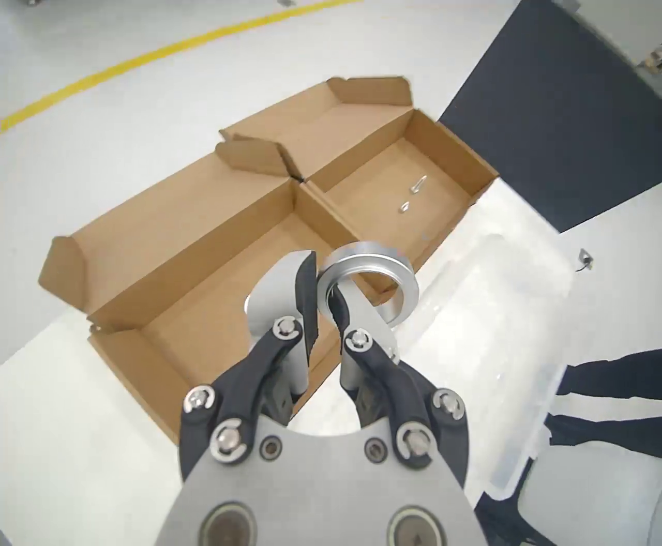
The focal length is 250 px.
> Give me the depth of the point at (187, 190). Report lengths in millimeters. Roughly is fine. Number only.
471
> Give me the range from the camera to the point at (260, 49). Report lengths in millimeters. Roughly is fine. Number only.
1581
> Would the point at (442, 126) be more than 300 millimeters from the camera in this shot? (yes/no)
Yes.
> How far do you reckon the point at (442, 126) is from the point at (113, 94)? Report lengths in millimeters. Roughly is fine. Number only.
1701
